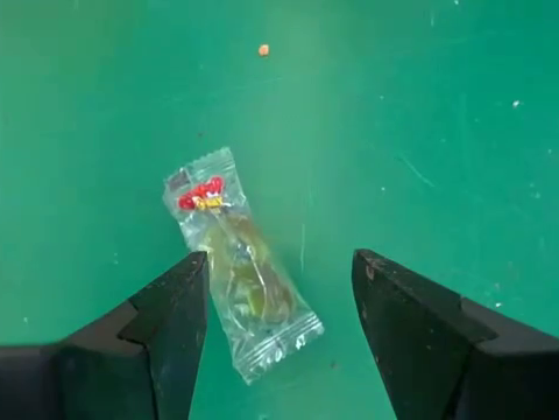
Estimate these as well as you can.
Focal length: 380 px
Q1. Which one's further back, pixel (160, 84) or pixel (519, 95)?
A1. For pixel (160, 84) versus pixel (519, 95), the deeper object is pixel (519, 95).

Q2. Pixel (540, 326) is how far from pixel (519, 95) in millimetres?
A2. distance from pixel (519, 95) to pixel (540, 326) is roughly 102 millimeters

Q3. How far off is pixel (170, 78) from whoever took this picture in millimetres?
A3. Pixel (170, 78) has a depth from the camera of 152 millimeters.

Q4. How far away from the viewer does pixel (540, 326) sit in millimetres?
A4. The camera depth at pixel (540, 326) is 167 millimeters.

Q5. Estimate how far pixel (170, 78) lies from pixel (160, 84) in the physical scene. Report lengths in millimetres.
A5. The Euclidean distance from pixel (160, 84) to pixel (170, 78) measures 5 millimeters.

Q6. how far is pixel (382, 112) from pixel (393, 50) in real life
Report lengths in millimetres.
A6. The distance separating pixel (393, 50) and pixel (382, 112) is roughly 30 millimeters.

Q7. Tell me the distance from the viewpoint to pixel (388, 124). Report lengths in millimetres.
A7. In this image, the depth of pixel (388, 124) is roughly 168 millimeters.

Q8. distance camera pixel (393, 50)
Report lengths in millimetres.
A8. From where the picture was taken, pixel (393, 50) is about 173 millimeters away.

